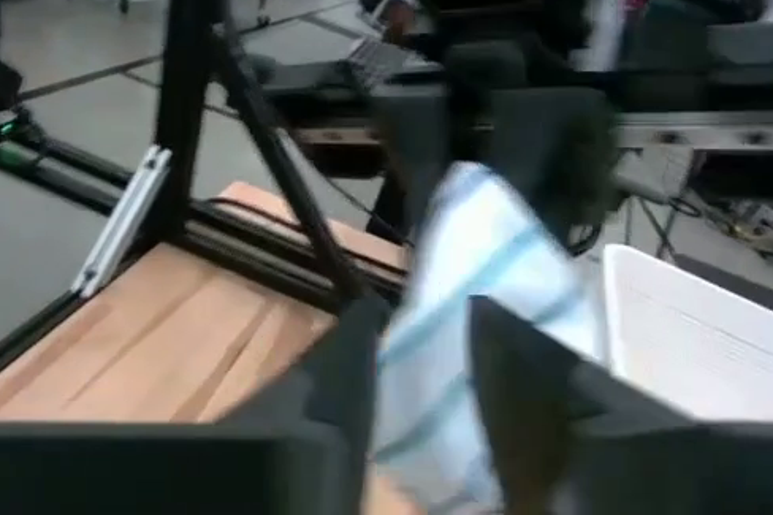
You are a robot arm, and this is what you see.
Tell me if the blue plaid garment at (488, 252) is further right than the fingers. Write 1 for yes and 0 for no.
1

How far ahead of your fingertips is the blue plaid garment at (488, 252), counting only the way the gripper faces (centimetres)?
2.2 cm

